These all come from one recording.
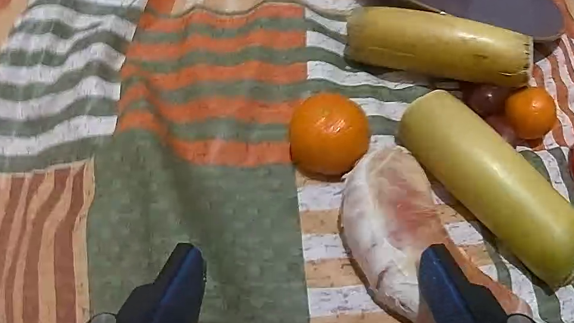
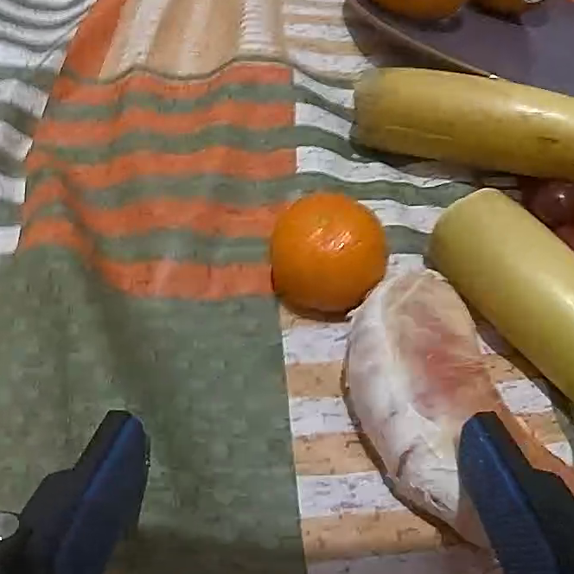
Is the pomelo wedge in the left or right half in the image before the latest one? right
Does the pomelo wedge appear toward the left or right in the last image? right
